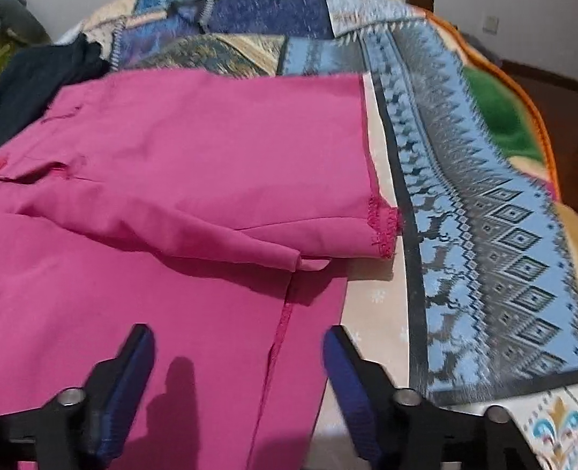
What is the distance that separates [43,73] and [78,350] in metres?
0.46

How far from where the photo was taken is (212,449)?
10.3cm

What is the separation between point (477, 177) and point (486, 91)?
131 mm

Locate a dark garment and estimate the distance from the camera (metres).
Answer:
[27, 77], 0.350 metres

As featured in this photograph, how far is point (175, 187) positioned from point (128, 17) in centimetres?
59.9

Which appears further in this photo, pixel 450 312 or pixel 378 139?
pixel 378 139

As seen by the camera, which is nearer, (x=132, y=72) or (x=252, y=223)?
(x=252, y=223)

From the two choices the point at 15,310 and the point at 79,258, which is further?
the point at 79,258

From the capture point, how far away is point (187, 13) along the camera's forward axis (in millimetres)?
466

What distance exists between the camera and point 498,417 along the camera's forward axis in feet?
0.21

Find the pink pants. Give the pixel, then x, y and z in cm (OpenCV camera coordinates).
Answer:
(118, 239), at (-9.0, 0.2, 15.9)

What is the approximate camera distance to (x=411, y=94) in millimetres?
251

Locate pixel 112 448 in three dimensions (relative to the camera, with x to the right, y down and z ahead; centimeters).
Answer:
(-3.9, 5.0, 5.7)

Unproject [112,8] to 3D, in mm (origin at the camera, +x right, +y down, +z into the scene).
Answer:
(-363, -517, 532)

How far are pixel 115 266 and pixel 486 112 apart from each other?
0.959 feet

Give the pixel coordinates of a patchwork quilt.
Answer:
[487,195]

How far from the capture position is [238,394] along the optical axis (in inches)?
4.76

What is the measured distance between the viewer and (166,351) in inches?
5.17

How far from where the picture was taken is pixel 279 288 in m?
0.15

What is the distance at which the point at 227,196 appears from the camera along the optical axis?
0.492ft
